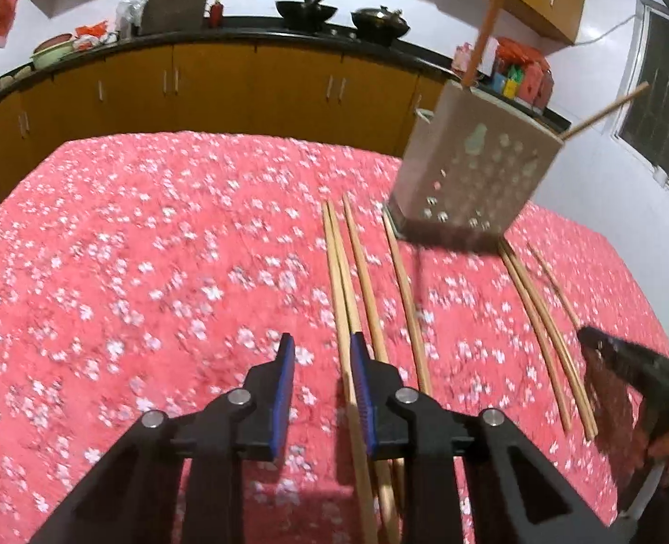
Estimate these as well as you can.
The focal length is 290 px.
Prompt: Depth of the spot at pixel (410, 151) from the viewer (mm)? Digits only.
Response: 223

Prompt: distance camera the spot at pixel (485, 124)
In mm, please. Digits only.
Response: 167

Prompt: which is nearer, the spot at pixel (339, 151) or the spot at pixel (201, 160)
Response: spot at pixel (201, 160)

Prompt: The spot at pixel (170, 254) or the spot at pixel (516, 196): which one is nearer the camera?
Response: spot at pixel (170, 254)

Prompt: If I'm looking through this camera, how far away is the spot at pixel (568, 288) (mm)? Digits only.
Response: 276

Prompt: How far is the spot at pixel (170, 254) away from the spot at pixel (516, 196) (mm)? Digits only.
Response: 293

